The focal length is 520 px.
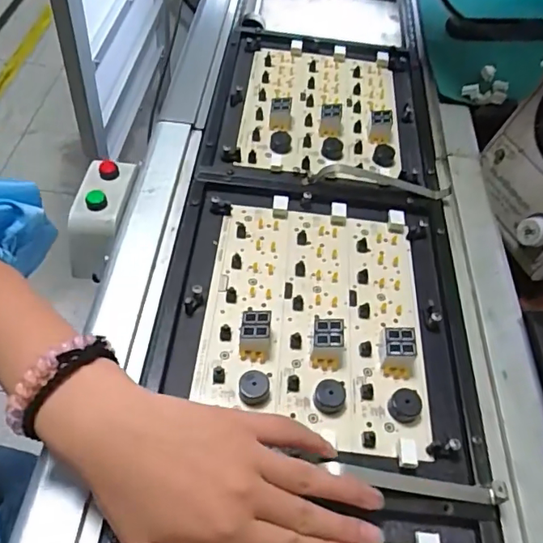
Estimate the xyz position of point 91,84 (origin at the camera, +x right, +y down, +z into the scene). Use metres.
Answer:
(-0.355, -0.370, 1.026)

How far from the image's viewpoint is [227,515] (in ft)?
0.838

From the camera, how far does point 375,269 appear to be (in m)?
0.445

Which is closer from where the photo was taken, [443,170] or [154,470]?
[154,470]

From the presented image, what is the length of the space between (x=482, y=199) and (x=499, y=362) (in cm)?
17.8

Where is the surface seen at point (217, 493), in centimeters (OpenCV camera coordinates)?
(-2.7, 11.0, 25.7)

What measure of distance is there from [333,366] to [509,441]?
0.128 metres

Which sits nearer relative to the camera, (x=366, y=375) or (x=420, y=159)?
(x=366, y=375)

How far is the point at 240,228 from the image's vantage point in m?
0.449

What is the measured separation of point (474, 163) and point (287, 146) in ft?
0.631

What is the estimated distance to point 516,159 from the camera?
54.9 centimetres

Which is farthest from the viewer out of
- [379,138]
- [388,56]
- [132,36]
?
[132,36]

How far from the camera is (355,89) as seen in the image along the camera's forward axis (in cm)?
60.3

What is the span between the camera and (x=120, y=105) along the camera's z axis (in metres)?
1.269

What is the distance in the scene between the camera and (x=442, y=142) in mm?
555

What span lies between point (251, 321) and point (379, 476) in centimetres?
13.4

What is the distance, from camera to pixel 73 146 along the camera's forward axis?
155.4cm

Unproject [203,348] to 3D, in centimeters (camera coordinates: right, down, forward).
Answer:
(-5.0, 5.7, 38.3)

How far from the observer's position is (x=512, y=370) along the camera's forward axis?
388mm

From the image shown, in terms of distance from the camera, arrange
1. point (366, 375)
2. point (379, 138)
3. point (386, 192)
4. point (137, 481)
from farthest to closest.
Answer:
1. point (379, 138)
2. point (386, 192)
3. point (366, 375)
4. point (137, 481)

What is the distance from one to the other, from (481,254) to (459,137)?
0.160 meters

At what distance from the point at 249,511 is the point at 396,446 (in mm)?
131

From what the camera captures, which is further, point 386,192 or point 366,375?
point 386,192
